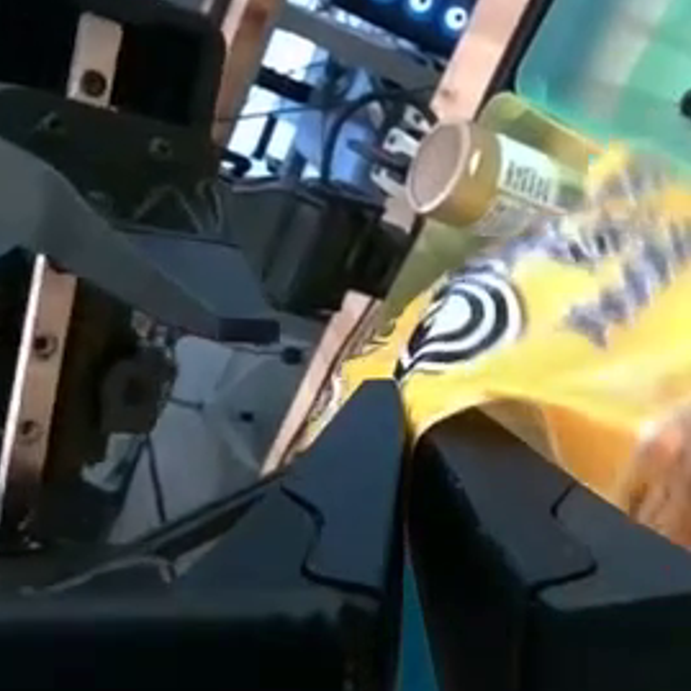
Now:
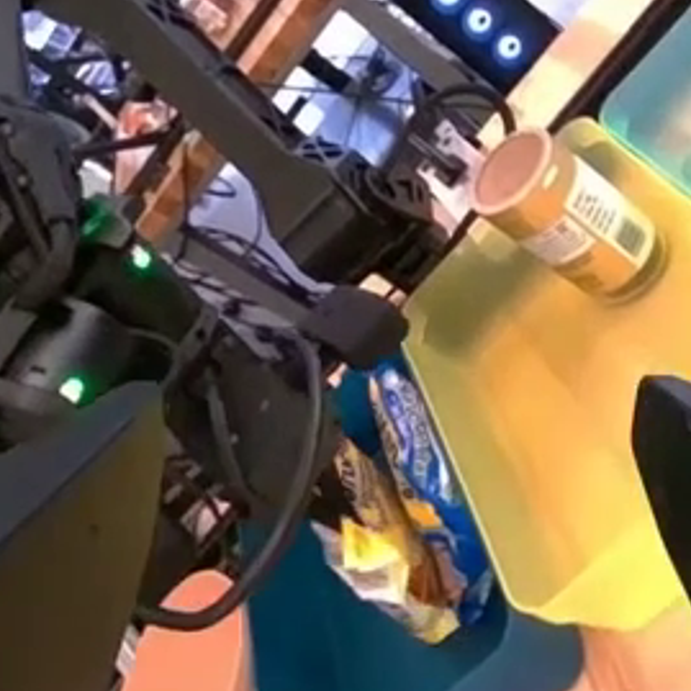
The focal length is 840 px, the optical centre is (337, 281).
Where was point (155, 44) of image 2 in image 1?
hidden
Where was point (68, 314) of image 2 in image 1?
moved
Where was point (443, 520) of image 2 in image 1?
hidden
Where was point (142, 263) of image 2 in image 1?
moved
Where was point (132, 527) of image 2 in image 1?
on the gripper
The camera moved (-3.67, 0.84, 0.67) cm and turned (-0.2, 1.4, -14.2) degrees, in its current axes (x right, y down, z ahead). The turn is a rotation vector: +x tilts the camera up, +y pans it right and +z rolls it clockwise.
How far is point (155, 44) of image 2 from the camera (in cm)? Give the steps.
Same point in image 1: hidden, so can't triangulate
Depth by eye ≈ 53.3 cm
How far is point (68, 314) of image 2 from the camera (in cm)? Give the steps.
Same point in image 1: it moved, so can't triangulate
Depth by eye ≈ 33.5 cm
